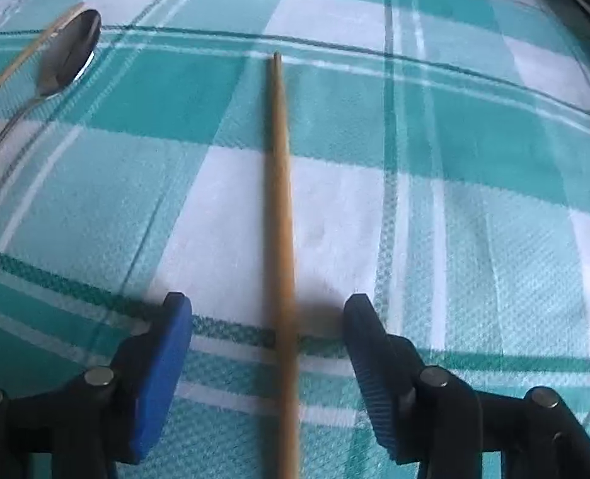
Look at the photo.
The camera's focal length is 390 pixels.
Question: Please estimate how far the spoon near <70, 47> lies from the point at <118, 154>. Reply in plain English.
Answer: Measured in 3D, the distance from the spoon near <70, 47> to the point at <118, 154> is 0.089 metres.

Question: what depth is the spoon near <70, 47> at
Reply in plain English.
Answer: The spoon near <70, 47> has a depth from the camera of 0.175 metres.

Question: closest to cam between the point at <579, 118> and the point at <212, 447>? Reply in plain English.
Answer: In the depth comparison of the point at <579, 118> and the point at <212, 447>, the closer one is the point at <212, 447>.

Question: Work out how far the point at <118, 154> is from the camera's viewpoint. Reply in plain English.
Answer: The distance from the camera to the point at <118, 154> is 0.158 metres.

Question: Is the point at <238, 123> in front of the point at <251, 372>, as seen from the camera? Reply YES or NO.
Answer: NO

